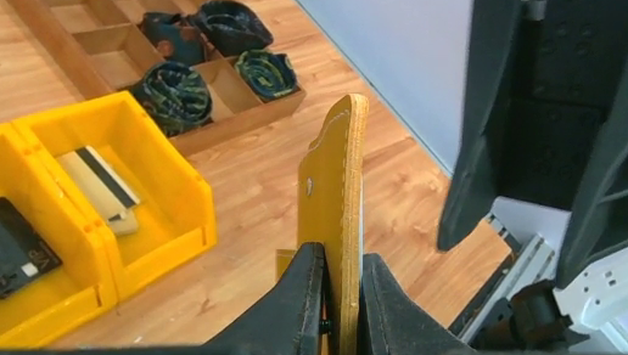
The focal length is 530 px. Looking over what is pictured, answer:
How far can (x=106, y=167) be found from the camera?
57.1 cm

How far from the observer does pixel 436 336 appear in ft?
0.270

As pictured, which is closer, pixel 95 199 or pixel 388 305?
pixel 388 305

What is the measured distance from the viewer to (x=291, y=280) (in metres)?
0.114

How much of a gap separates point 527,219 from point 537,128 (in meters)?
0.769

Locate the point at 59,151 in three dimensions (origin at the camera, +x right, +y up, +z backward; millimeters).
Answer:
(-256, 26, -546)

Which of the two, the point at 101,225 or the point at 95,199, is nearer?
the point at 101,225

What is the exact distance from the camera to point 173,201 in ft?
1.855

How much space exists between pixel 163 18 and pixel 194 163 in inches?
7.29

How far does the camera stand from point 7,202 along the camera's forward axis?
1.645ft

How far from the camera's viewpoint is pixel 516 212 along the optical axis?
0.950 m

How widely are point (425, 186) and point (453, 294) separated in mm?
193

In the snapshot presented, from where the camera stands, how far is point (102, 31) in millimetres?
650

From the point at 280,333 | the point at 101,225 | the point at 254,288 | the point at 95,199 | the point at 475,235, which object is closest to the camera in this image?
the point at 280,333

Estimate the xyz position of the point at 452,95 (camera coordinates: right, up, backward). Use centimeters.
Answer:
(25.5, 15.0, -95.6)

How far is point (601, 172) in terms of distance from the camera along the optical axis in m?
0.182

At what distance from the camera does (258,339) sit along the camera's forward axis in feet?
0.272

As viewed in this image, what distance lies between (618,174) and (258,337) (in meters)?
0.167

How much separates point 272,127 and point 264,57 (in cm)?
9.7

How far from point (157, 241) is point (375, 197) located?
33.6 cm

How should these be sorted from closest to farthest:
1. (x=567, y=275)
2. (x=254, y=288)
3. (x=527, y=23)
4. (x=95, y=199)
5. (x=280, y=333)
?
(x=280, y=333), (x=567, y=275), (x=527, y=23), (x=95, y=199), (x=254, y=288)

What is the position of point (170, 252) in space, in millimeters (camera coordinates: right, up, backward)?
(-137, -72, -515)
